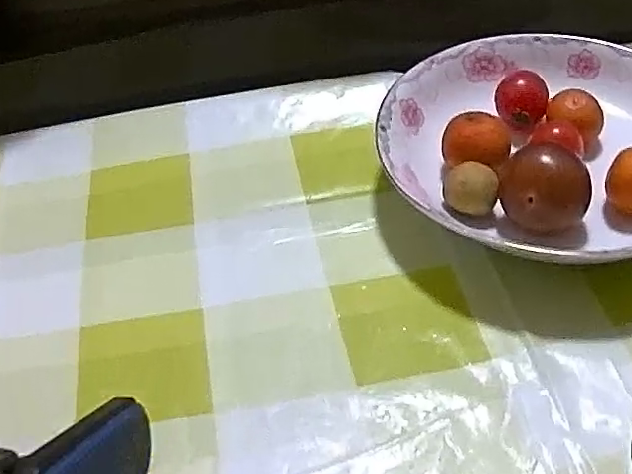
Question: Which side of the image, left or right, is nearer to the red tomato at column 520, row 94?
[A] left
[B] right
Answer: [B]

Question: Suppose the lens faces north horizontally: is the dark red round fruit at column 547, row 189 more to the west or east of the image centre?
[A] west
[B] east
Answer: [B]

